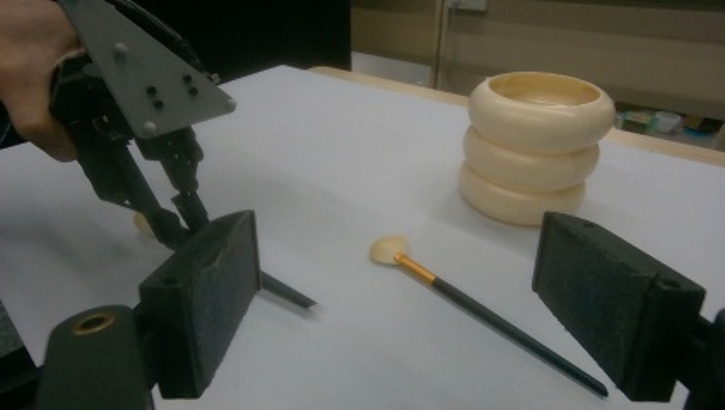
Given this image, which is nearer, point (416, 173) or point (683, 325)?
point (683, 325)

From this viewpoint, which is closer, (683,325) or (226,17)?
(683,325)

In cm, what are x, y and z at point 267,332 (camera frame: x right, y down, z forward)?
(-5.8, 7.8, 22.8)

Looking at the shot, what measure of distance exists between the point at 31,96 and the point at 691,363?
0.276m

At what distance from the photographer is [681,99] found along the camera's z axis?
56.29 inches

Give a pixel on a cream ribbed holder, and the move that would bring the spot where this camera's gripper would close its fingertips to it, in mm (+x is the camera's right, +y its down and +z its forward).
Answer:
(536, 146), offset (113, -48, 146)

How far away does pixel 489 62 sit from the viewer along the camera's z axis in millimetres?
1704

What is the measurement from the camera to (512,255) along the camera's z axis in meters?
0.276

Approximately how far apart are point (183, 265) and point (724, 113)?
1.952 metres

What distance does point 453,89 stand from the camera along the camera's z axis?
186.4 cm

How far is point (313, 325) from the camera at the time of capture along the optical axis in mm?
232

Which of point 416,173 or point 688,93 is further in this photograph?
point 688,93

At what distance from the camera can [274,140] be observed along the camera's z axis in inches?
17.47

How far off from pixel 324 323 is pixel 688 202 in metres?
0.336

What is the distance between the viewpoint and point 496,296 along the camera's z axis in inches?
9.69

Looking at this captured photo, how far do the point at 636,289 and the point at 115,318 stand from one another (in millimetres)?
91

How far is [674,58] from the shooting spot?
4.510 feet

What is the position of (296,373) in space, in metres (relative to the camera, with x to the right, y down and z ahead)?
(-0.036, 0.094, 0.206)
